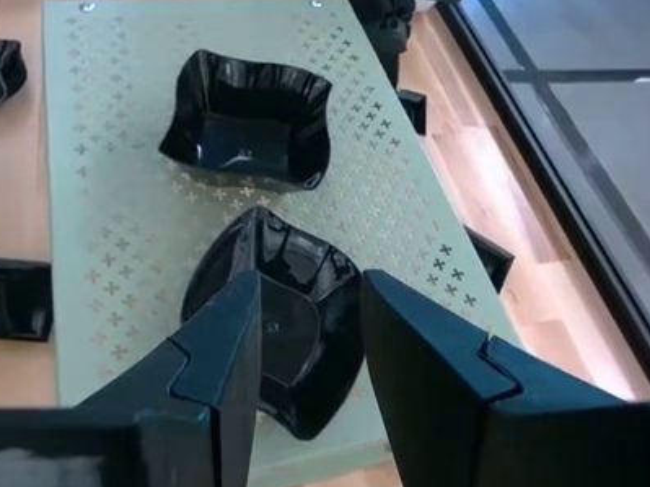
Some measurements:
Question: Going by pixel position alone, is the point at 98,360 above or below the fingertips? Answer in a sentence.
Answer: In the picture, the point at 98,360 is below the fingertips.

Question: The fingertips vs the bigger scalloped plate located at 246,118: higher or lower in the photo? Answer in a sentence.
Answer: In the photo, the fingertips appear lower than the bigger scalloped plate located at 246,118.

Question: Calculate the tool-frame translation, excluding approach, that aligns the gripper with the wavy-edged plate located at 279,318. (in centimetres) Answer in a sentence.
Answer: The offset is 0.7 centimetres to the left and 7.6 centimetres down.

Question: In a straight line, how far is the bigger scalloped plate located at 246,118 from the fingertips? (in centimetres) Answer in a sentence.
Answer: The fingertips are 23.2 centimetres from the bigger scalloped plate located at 246,118.

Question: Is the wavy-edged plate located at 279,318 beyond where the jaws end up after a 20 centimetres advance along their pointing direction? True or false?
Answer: False

